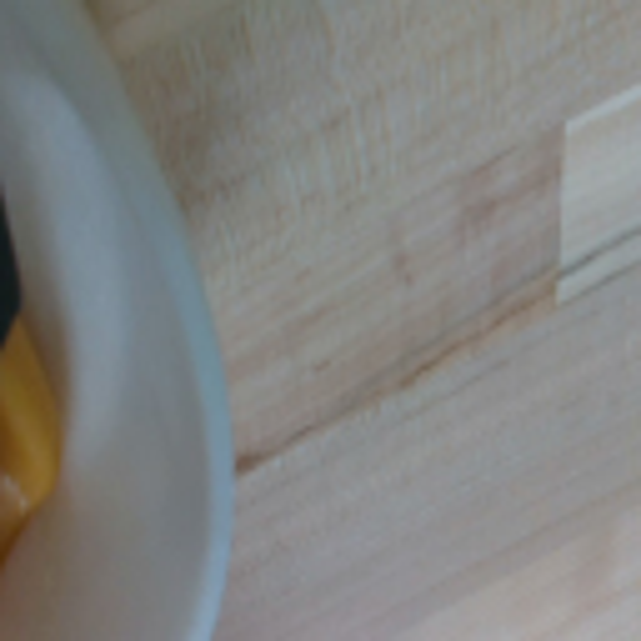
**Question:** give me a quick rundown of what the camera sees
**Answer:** A pale dish with a curved rim is cut off at the left edge, with something shiny and yellow-orange and a bit of something dark inside it. The rest of the view is a light wood surface with visible grain and joins between the pieces. The image is fairly blurry.

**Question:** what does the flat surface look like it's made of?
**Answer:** Light-coloured wood

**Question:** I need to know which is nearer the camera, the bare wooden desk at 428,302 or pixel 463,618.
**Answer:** the bare wooden desk at 428,302

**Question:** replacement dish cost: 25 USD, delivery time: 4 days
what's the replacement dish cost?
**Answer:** 25 USD

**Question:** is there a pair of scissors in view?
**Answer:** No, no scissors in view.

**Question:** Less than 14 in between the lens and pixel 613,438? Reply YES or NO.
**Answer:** YES

